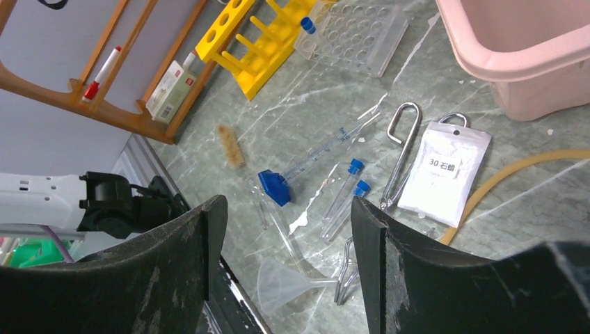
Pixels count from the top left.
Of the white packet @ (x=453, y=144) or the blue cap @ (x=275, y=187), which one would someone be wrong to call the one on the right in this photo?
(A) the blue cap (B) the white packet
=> A
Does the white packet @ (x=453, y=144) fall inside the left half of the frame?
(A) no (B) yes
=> A
